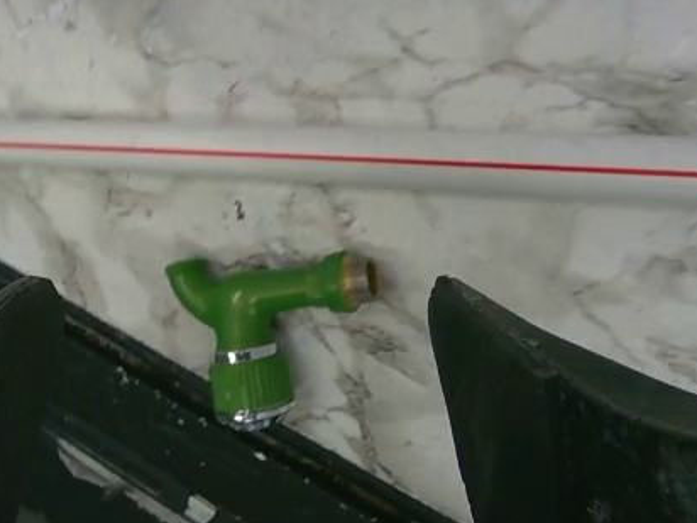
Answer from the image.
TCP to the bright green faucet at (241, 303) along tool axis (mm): 83
